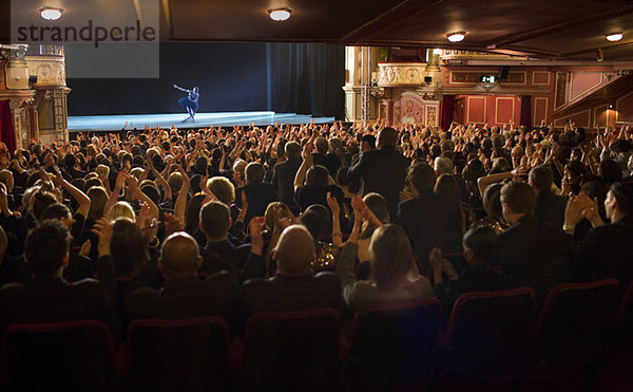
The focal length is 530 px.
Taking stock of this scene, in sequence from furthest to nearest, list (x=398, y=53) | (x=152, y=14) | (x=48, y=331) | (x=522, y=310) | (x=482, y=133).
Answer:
(x=398, y=53) → (x=482, y=133) → (x=152, y=14) → (x=522, y=310) → (x=48, y=331)

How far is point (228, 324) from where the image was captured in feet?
7.97

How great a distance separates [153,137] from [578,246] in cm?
892

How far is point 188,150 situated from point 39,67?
713 cm

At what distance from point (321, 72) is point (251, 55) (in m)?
5.32

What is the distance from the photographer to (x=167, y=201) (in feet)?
16.0

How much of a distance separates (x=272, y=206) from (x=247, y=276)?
34.7 inches

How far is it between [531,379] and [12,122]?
12050 mm

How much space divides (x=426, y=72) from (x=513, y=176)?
44.1ft

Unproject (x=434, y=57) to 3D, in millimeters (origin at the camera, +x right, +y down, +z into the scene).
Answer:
(3829, -4498, 17250)

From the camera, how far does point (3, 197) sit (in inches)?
147

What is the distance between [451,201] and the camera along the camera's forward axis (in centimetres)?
360

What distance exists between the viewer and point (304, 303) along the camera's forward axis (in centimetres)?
228

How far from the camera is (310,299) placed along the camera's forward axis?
2287 millimetres

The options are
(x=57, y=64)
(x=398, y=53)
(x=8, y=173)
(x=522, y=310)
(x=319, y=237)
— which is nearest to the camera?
(x=522, y=310)

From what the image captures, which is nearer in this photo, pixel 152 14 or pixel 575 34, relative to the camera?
pixel 152 14

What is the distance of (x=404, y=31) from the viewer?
7352 millimetres

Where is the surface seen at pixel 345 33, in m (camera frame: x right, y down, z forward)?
(0.42, -2.34, 7.64)

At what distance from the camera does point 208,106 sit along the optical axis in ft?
85.3

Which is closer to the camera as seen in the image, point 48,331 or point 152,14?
point 48,331

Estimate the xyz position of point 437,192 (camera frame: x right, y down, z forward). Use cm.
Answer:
(86, -2, 378)

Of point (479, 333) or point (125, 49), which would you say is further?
point (125, 49)

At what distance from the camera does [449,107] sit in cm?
1783
